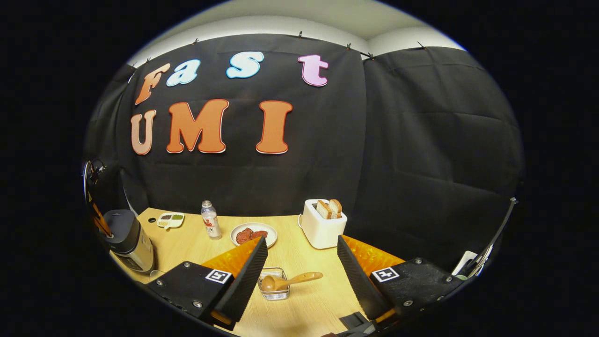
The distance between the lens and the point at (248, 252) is 4.2 inches.
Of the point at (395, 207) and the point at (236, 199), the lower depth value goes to the point at (395, 207).
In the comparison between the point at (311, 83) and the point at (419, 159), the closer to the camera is the point at (419, 159).
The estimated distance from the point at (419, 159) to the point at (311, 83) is 28.6 inches.
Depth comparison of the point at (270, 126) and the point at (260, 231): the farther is the point at (270, 126).
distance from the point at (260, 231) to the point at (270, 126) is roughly 22.8 inches
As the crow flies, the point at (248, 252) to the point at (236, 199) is 28.5 inches.
